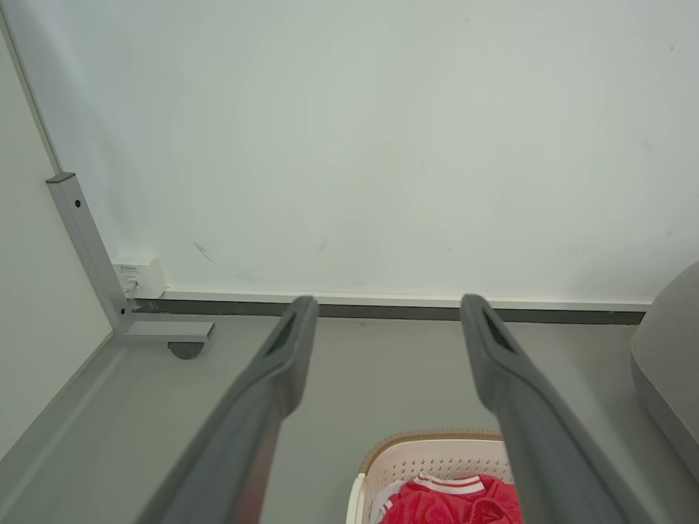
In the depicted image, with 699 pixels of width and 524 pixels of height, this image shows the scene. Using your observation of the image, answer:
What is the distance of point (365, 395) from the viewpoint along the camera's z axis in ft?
2.193

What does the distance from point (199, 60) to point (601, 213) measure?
0.814 m

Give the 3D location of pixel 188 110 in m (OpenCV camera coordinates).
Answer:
(-0.287, -0.271, 0.666)

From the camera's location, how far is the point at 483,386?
3.23 inches

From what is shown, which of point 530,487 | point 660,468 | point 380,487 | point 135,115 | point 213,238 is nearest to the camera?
point 530,487

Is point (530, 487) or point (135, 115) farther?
point (135, 115)

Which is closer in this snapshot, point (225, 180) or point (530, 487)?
point (530, 487)

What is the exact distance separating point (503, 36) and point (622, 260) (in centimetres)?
54.8

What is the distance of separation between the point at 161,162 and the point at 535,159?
720 millimetres

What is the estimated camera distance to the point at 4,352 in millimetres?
499

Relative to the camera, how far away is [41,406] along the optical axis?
0.556m

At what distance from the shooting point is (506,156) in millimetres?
656

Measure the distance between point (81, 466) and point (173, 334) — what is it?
0.830ft

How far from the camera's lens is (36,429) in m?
0.547

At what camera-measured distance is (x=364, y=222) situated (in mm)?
745

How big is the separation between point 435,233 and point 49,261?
0.676m

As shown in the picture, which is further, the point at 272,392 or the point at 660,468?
the point at 660,468

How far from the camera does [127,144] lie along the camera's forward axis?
27.73 inches

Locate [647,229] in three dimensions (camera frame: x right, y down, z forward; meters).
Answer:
(0.642, -0.072, 0.699)

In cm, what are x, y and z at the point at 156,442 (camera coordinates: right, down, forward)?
(-32.2, 30.3, 59.9)

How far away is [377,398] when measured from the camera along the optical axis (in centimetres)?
66.2

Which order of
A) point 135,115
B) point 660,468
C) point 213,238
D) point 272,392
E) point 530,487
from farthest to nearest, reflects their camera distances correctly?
point 213,238
point 135,115
point 660,468
point 272,392
point 530,487

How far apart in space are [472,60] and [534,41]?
10.5 centimetres
